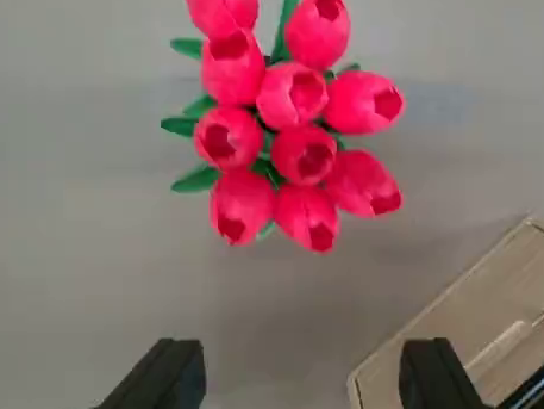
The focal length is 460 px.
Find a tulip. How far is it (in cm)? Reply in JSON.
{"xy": [317, 31], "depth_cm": 22.0}
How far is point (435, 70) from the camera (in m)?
0.548
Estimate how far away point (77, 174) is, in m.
0.540
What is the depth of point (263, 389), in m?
0.627
